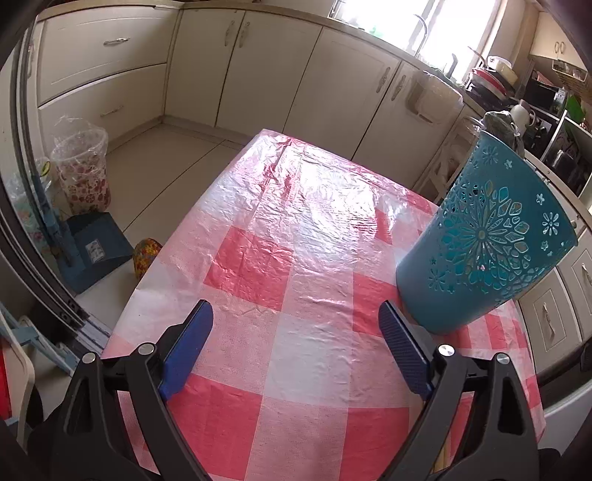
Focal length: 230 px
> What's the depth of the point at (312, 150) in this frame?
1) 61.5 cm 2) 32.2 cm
2)
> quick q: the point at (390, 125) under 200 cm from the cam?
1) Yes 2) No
1)
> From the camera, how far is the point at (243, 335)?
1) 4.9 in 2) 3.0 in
1)
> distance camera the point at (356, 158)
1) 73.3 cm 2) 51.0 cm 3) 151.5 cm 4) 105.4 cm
4)
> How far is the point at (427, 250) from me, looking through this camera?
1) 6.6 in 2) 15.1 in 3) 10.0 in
1)
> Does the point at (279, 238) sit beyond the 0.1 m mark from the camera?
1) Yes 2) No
1)
